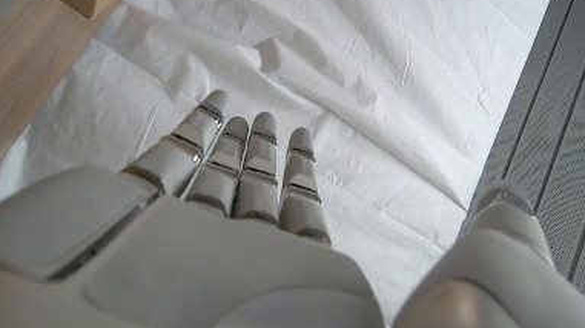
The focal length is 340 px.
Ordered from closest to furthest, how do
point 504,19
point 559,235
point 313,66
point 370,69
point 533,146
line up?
point 313,66 → point 370,69 → point 504,19 → point 559,235 → point 533,146

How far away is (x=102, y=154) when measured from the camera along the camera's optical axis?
0.556 meters

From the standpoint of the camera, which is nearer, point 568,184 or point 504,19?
point 504,19

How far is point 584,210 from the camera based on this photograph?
1.232 meters

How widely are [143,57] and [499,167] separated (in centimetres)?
163.9

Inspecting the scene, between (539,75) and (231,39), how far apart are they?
1764 mm

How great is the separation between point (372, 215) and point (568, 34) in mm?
1700

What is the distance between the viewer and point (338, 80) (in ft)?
2.220

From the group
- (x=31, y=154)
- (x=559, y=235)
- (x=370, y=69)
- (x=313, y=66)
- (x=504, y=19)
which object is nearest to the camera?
(x=31, y=154)

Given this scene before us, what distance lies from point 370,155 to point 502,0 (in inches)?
21.93

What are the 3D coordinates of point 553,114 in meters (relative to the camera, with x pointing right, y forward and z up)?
(1.218, 1.511, 0.216)

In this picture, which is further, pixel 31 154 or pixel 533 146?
pixel 533 146

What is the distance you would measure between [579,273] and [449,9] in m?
1.005

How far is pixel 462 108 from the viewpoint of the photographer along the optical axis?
2.680 ft

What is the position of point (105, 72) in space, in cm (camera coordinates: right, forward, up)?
(-30.2, 56.0, 13.8)

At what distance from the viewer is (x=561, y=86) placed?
1546mm

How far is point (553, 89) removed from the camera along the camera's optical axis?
5.152ft

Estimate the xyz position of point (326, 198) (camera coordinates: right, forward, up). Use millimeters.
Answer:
(71, 707, -64)

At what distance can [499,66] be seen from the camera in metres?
0.860

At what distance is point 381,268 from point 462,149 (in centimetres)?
34.1

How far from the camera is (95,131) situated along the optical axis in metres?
0.553

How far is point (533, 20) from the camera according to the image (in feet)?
2.951

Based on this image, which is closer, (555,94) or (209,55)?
(209,55)
